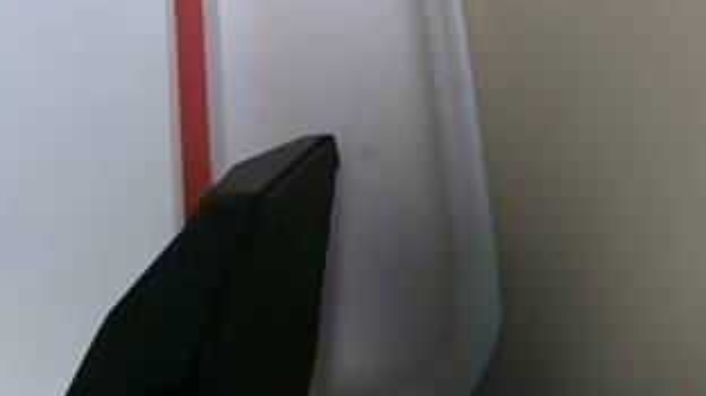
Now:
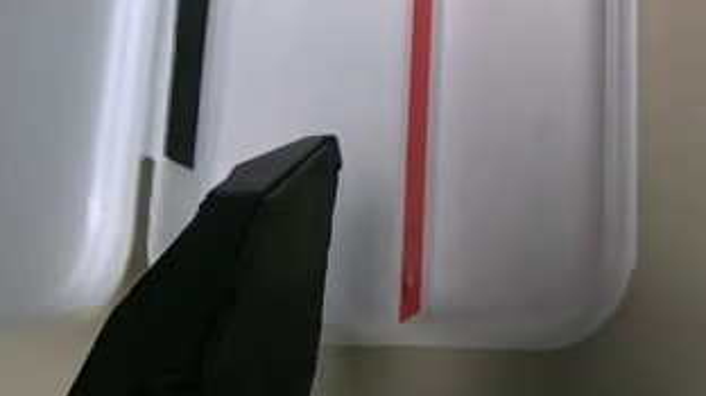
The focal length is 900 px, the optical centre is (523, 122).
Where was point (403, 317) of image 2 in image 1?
out of view
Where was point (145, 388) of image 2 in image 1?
on the gripper
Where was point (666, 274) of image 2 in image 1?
out of view
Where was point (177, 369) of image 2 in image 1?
on the gripper
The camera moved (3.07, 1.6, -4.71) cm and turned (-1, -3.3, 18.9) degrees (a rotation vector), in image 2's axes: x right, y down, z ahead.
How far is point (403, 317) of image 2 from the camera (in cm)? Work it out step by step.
Same point in image 1: out of view, so can't triangulate
Depth by eye ≈ 15.9 cm
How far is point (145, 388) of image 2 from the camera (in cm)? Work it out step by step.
Same point in image 1: it moves with the camera, so can't triangulate
Depth by eye ≈ 7.6 cm
